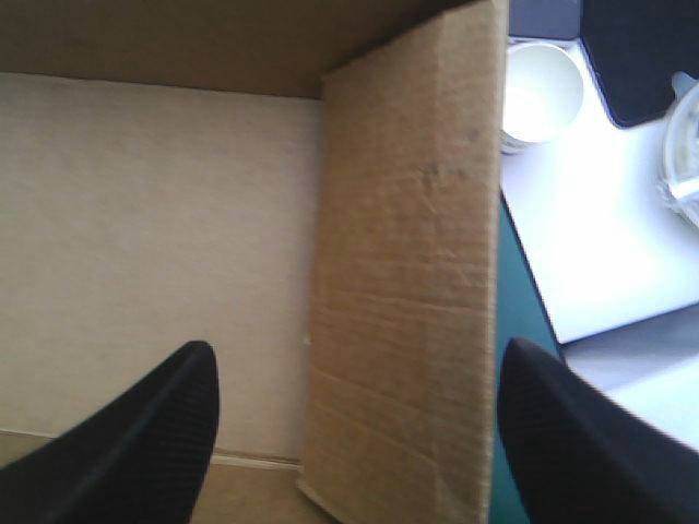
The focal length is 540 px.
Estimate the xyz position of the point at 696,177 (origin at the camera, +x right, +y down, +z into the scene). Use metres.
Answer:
(0.252, -0.043, 0.395)

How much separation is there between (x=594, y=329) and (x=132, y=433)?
406 millimetres

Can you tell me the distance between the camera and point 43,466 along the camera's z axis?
0.072 meters

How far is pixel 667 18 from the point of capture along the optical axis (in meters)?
0.438

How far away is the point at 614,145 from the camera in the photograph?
1.413 ft

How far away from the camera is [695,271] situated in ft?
1.380

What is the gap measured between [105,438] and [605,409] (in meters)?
0.078

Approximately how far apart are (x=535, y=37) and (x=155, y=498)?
44.2cm

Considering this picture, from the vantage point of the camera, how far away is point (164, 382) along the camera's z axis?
0.097 meters

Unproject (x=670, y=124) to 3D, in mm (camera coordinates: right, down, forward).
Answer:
(239, -83, 406)

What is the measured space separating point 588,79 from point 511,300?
0.263m

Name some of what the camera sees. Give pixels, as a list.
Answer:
- ribbed wall [404,273]

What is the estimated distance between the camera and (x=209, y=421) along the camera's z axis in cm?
11.4

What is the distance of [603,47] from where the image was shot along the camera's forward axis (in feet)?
1.435

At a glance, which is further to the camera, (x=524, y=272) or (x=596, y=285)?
(x=596, y=285)

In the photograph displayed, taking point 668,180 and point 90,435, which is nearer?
point 90,435

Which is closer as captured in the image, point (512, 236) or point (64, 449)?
point (64, 449)

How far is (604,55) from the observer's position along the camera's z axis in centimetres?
43.7
